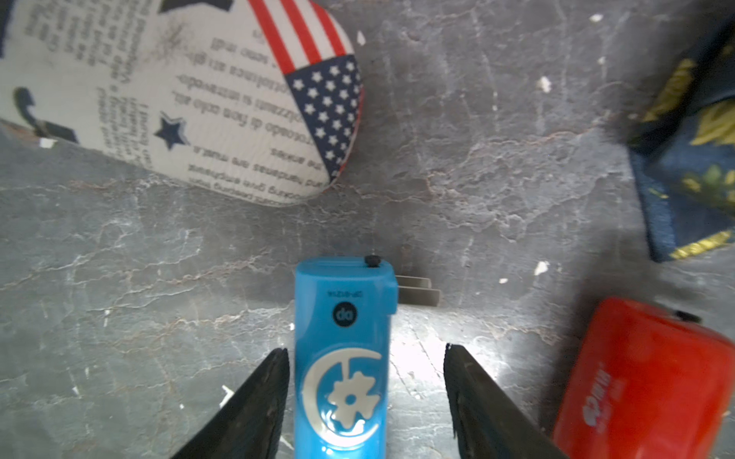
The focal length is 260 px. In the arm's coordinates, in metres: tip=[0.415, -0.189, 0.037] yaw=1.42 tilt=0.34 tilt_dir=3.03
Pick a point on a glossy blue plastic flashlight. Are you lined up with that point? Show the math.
Glossy blue plastic flashlight: pixel (343, 318)
Going straight down, the gripper lands at: (367, 364)
Gap right in the picture ~ -0.007 m
Gap up in the picture ~ 0.023 m
Picture right, in the arm's axes = (cos(yaw), sin(yaw)) = (cos(1.42), sin(1.42)) = (0.150, 0.989)
Picture up, in the arm's axes = (-sin(yaw), cos(yaw)) = (-0.989, 0.150)
Move = gap right * picture right + gap up * picture up = -0.007 * (0.150, 0.989) + 0.023 * (-0.989, 0.150) = (-0.024, -0.003) m
New position = tip + move = (0.415, -0.189) + (-0.024, -0.003) = (0.391, -0.192) m
Length of the move = sqrt((-0.024)**2 + (-0.003)**2) = 0.024 m
Lined up (within 0.02 m)? 0.024 >= 0.02, so no
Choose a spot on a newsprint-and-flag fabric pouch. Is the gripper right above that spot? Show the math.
Newsprint-and-flag fabric pouch: pixel (199, 100)
Going straight down, the gripper lands at: (367, 364)
Gap right in the picture ~ -0.043 m
Gap up in the picture ~ 0.082 m
Picture right, in the arm's axes = (cos(yaw), sin(yaw)) = (cos(1.42), sin(1.42)) = (0.150, 0.989)
Picture up, in the arm's axes = (-sin(yaw), cos(yaw)) = (-0.989, 0.150)
Move = gap right * picture right + gap up * picture up = -0.043 * (0.150, 0.989) + 0.082 * (-0.989, 0.150) = (-0.088, -0.030) m
New position = tip + move = (0.415, -0.189) + (-0.088, -0.030) = (0.327, -0.219) m
Length of the move = sqrt((-0.088)**2 + (-0.030)**2) = 0.093 m
Lined up (within 0.02 m)? 0.093 >= 0.02, so no
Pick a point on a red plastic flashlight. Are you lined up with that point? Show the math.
Red plastic flashlight: pixel (644, 378)
Going straight down, the gripper lands at: (367, 364)
Gap right in the picture ~ 0.089 m
Gap up in the picture ~ 0.003 m
Picture right, in the arm's axes = (cos(yaw), sin(yaw)) = (cos(1.42), sin(1.42)) = (0.150, 0.989)
Picture up, in the arm's axes = (-sin(yaw), cos(yaw)) = (-0.989, 0.150)
Move = gap right * picture right + gap up * picture up = 0.089 * (0.150, 0.989) + 0.003 * (-0.989, 0.150) = (0.010, 0.088) m
New position = tip + move = (0.415, -0.189) + (0.010, 0.088) = (0.425, -0.101) m
Length of the move = sqrt(0.010**2 + 0.088**2) = 0.089 m
Lined up (within 0.02 m)? 0.089 >= 0.02, so no
